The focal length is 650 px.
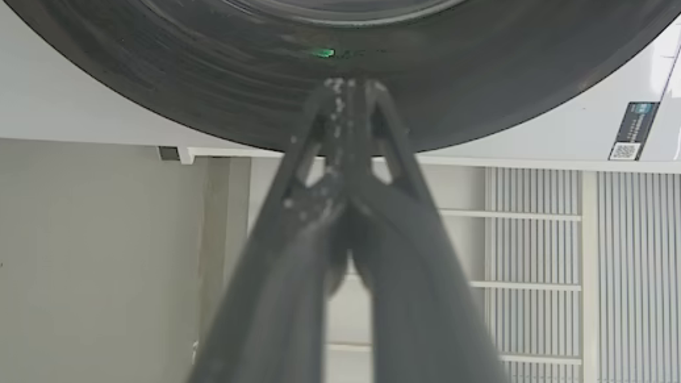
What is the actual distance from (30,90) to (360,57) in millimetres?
296

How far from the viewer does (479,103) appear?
1.516 ft

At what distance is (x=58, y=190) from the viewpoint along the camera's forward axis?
1017mm

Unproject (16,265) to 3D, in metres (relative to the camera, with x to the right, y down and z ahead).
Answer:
(-0.443, 0.098, 0.931)

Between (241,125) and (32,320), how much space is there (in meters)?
0.660

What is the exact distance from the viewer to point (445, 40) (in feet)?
1.470

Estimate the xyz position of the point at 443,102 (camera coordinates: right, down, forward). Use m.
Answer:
(0.076, -0.065, 0.468)

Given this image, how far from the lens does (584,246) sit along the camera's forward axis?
1.501 m

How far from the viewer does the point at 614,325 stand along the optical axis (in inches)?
59.61

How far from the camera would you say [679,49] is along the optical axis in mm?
465

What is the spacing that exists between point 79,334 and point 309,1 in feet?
2.770

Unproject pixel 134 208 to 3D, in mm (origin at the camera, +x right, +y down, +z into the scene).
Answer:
(-394, 29, 1287)

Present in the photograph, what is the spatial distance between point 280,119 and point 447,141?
0.127m

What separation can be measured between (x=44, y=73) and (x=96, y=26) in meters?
0.129

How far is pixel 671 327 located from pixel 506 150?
3.851 ft

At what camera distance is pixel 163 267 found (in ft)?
4.755

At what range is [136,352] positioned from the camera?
133.4 centimetres

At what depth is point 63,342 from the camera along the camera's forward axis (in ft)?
3.510
